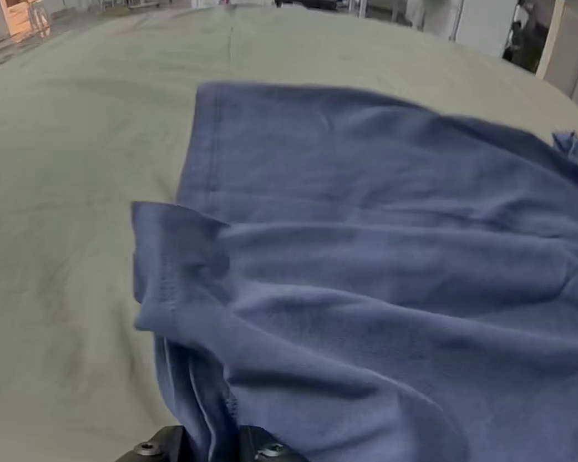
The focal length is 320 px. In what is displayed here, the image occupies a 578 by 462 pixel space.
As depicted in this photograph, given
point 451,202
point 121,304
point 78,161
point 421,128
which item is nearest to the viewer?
point 121,304

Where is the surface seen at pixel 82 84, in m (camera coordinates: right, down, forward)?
(-0.217, -0.181, 0.287)

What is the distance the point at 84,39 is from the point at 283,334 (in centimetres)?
68.5

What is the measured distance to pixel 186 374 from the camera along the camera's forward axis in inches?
4.94

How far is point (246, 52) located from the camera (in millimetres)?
358

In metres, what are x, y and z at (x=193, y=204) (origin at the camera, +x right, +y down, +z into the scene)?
(-0.058, -0.018, 0.192)

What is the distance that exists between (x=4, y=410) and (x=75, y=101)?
0.290m

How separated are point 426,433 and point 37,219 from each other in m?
0.237

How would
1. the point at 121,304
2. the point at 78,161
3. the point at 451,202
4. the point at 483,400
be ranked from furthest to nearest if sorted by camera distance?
the point at 451,202 > the point at 78,161 > the point at 483,400 > the point at 121,304

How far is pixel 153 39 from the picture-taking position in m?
0.418

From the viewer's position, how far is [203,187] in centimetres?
20.3

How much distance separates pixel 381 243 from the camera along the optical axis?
0.622 ft

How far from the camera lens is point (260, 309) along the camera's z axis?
0.153 meters

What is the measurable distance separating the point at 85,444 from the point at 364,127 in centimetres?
28.9

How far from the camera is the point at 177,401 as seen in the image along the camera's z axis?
0.116 m

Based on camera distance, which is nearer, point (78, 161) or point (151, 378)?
point (151, 378)

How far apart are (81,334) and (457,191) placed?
27.1 cm

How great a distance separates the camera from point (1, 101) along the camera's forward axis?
283 mm

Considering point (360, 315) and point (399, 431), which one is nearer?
point (399, 431)

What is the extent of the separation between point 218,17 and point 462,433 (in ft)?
2.335

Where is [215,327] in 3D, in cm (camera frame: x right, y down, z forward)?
(-3.3, 4.4, 13.7)

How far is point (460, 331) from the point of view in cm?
15.6
